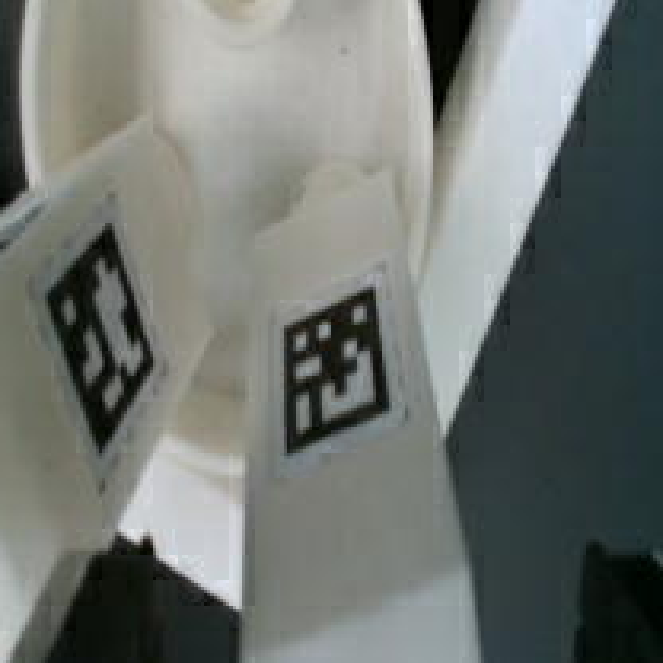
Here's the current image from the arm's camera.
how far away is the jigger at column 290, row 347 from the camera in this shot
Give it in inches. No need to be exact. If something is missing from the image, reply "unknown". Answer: unknown
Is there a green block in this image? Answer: No
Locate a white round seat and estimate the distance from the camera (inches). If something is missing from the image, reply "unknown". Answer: column 256, row 129, 6 inches
